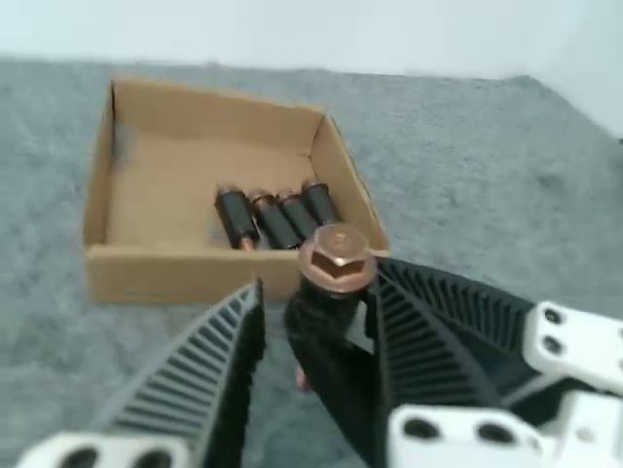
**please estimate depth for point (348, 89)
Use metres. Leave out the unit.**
0.488

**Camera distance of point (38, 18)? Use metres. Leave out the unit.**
0.363

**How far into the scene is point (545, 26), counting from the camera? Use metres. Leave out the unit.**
0.600

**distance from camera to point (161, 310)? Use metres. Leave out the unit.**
0.237

